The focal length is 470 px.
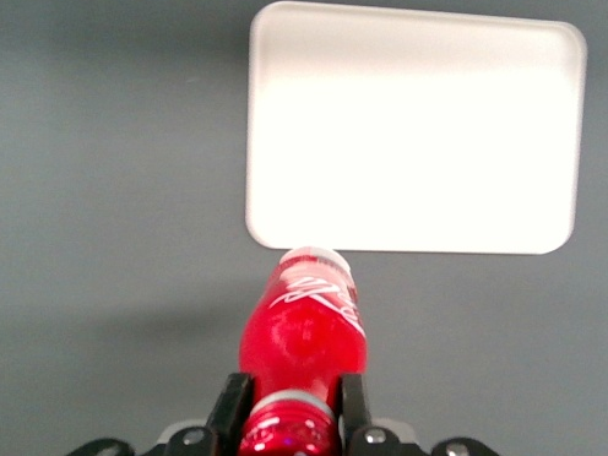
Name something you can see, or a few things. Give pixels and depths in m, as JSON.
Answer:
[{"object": "tray", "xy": [413, 128], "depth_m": 0.533}, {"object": "bottle", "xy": [298, 335], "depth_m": 0.158}]

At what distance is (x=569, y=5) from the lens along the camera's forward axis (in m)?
0.53

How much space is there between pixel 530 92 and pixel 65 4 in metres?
0.51

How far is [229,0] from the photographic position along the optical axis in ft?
1.67

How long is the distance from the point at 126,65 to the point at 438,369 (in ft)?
1.62

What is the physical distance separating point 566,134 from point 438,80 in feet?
0.55

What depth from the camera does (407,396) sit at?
1.850ft

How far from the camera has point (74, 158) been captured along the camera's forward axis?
509 millimetres

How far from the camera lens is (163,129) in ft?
1.69

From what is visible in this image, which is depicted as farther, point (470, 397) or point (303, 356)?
point (470, 397)

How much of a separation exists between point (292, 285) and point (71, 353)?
0.44m

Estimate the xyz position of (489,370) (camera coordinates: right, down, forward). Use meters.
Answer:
(0.228, 0.176, 0.568)

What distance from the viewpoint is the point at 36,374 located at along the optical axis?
1.724 ft

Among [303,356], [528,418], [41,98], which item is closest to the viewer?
[303,356]

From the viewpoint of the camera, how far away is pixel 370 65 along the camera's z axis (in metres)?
0.52

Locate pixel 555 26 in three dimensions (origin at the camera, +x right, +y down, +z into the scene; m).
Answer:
(0.288, -0.231, 0.531)

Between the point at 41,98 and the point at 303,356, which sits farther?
the point at 41,98

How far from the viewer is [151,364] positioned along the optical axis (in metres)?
0.54
